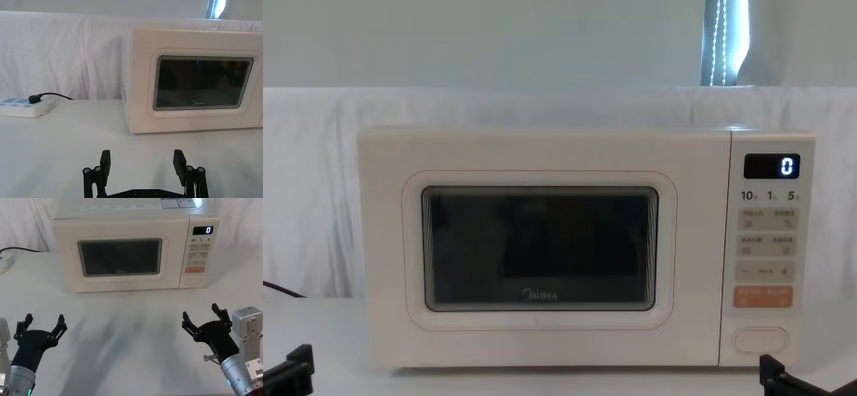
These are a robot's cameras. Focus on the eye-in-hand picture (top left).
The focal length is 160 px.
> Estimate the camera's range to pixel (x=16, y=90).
I'd estimate 641 millimeters.
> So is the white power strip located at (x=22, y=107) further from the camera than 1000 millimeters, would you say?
no
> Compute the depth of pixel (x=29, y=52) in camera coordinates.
601 millimeters from the camera.
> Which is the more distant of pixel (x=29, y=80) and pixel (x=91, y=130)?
That would be pixel (x=29, y=80).
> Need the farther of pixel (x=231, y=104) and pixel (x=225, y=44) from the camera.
Pixel (x=231, y=104), I'd say.
